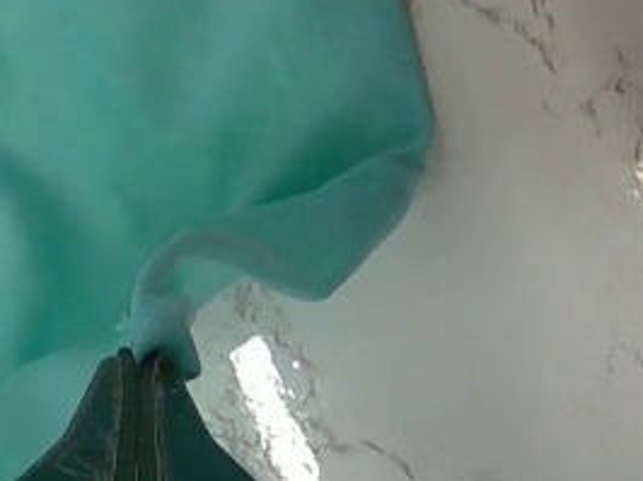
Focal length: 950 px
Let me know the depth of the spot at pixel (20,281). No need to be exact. Relative to the camera, the spot at pixel (20,281) sits at a depth of 12 inches.
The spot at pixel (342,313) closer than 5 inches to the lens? No.
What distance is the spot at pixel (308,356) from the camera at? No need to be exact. Along the camera's viewing axis, the spot at pixel (308,356) is 11 inches out.
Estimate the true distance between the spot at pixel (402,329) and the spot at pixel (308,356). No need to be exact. distance from the spot at pixel (402,329) to the spot at pixel (308,356) is roughly 1 inch
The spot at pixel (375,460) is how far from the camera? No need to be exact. Relative to the camera, the spot at pixel (375,460) sits at a depth of 11 inches.
